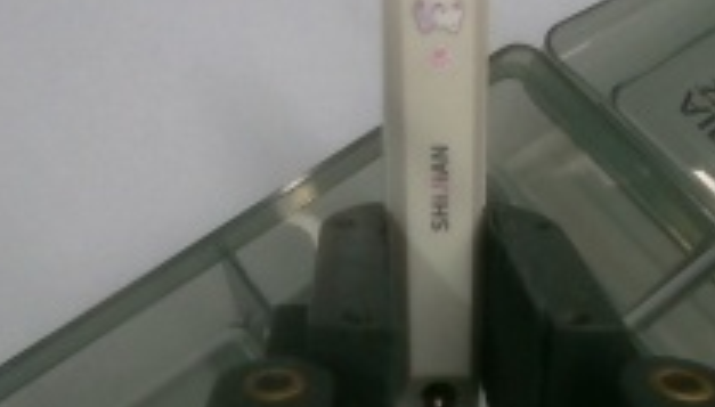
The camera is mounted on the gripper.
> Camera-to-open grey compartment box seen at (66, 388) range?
14.2 cm.
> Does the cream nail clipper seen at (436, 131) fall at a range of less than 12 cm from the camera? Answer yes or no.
Yes.
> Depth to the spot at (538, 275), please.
7.9 cm.
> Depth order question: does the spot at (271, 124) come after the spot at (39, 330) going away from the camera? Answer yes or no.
Yes.
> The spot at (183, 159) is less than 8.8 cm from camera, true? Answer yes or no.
No.
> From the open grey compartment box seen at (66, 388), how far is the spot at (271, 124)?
7.2 cm.
